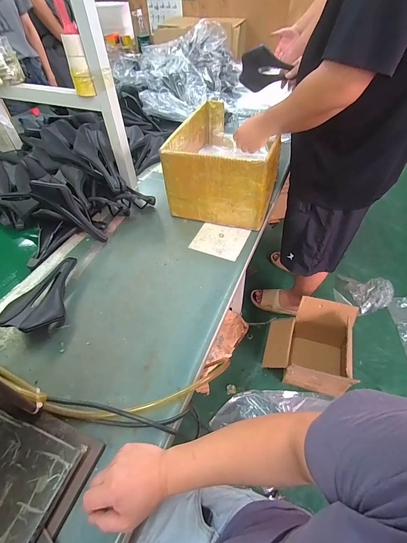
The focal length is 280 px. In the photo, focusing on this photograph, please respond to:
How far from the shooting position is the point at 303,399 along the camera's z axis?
1.199 m

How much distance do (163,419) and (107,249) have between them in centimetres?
50.5

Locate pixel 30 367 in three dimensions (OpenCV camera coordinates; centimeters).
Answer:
(-36.7, 20.4, 58.8)

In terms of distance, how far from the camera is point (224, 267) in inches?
29.83

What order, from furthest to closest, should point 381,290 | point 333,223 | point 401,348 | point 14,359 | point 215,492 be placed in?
point 381,290 → point 401,348 → point 333,223 → point 14,359 → point 215,492

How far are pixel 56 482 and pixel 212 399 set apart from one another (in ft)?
2.845

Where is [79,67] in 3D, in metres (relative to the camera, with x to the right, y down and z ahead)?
(-0.341, -0.563, 0.764)

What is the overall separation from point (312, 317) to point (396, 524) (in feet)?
3.892

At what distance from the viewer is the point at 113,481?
39.4 centimetres

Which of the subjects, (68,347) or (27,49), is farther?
(27,49)

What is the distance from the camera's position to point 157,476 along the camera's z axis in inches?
16.46

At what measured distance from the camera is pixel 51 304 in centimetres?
65.1

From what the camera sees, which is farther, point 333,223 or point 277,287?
point 277,287

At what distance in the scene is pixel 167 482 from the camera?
415 millimetres

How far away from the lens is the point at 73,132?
928mm

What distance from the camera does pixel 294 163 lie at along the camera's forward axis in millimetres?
955

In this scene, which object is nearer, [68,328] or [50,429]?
[50,429]

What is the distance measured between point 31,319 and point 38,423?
0.221 m

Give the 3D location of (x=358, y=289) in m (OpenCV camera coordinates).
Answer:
(0.874, 0.101, 1.565)

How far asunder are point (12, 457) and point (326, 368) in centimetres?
125.9

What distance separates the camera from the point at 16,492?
418 mm

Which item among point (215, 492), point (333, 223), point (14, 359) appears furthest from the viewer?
point (333, 223)

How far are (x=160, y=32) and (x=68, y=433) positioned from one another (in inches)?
98.30
